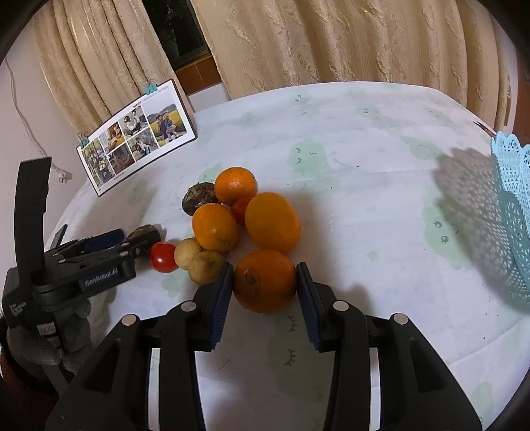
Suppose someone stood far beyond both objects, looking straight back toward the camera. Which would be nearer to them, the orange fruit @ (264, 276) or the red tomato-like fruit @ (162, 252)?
The red tomato-like fruit.
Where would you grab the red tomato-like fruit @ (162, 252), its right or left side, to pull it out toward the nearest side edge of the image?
Left.
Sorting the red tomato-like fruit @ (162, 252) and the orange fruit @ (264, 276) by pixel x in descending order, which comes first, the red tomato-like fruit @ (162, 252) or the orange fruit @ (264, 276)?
The orange fruit.
